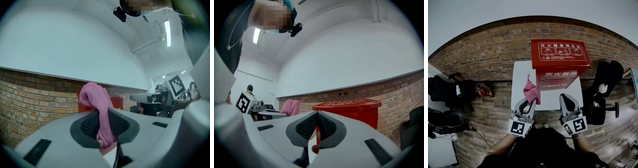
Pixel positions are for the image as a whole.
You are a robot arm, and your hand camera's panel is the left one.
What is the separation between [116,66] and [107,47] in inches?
14.97

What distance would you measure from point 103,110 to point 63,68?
518 mm

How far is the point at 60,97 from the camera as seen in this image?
451 mm

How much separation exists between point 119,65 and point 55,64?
3.119 ft

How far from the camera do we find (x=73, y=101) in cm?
52.6

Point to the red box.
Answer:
(115,102)

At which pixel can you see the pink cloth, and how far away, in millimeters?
[104, 113], 98 millimeters

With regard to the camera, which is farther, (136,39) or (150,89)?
(150,89)

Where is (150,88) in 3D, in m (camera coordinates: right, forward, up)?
(2.482, 2.371, -0.229)

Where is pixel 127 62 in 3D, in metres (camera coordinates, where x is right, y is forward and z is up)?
(0.578, 1.205, 0.551)

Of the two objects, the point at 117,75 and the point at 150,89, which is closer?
the point at 117,75

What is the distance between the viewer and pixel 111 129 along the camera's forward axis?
0.09 metres

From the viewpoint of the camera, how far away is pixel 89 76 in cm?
55.0

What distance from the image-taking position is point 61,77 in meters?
0.40

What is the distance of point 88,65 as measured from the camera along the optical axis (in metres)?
0.56

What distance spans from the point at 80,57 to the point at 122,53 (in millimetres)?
1022

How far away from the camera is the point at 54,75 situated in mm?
348

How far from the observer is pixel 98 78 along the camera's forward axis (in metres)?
0.61

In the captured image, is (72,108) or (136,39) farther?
(136,39)
